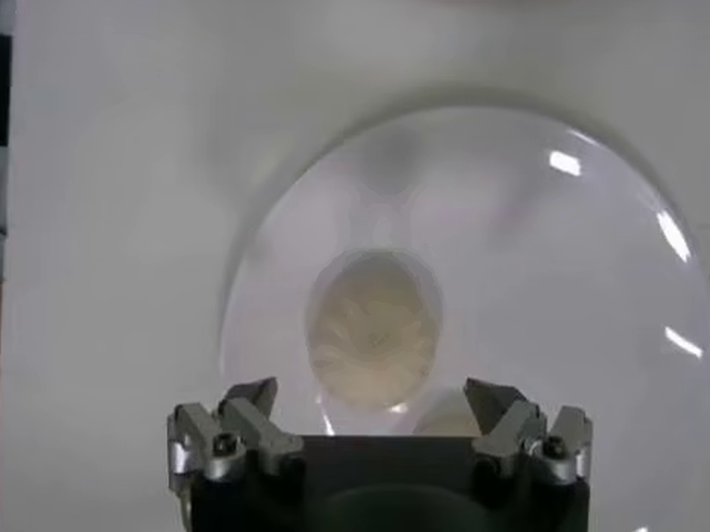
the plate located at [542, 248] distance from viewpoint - 0.324 m.
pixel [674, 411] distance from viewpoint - 0.323 m.
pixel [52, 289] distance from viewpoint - 0.305 m.
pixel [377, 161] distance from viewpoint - 0.311 m.
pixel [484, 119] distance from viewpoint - 0.317 m.
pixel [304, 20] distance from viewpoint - 0.315 m.
